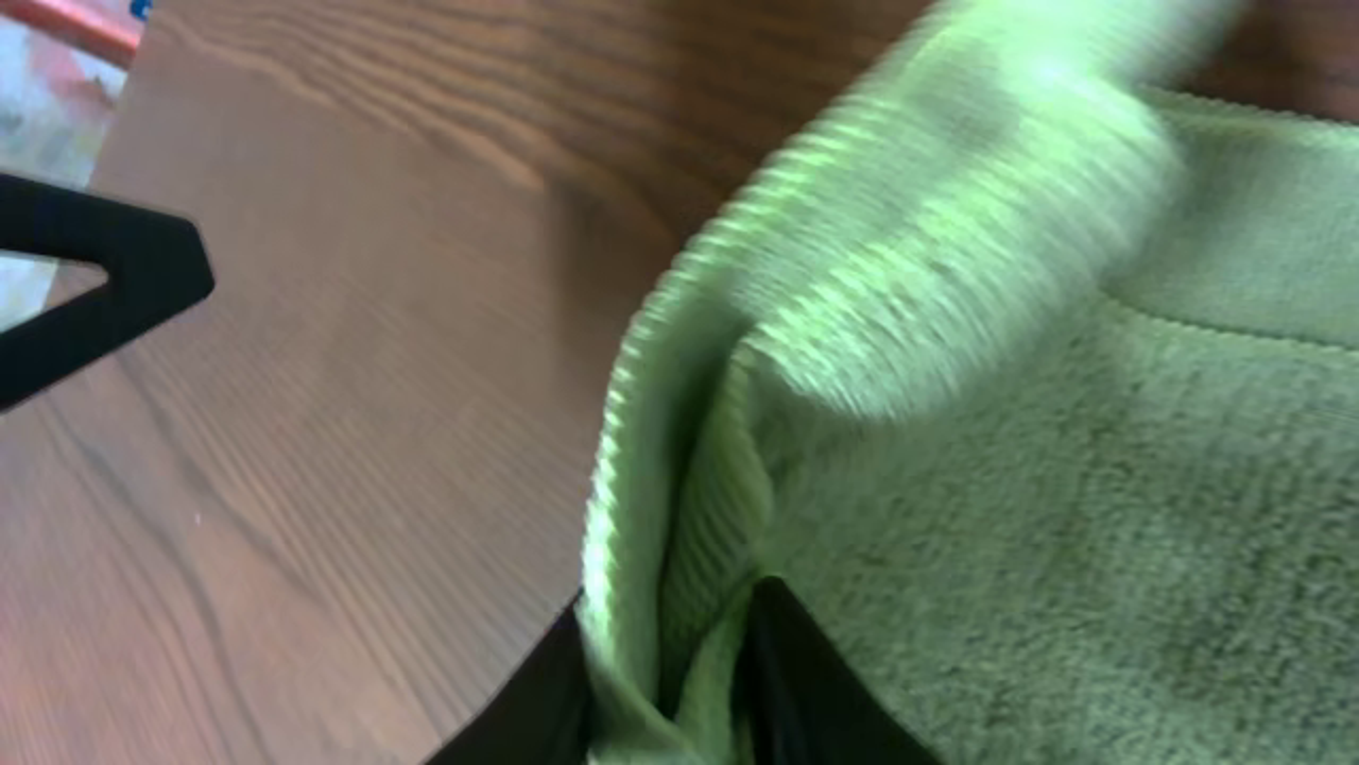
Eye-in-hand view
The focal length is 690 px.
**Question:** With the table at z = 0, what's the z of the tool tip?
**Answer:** about 7.9 cm

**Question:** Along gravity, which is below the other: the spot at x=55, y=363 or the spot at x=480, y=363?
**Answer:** the spot at x=480, y=363

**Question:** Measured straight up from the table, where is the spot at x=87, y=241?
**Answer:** about 12.4 cm

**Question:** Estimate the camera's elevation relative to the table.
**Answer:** about 16.3 cm

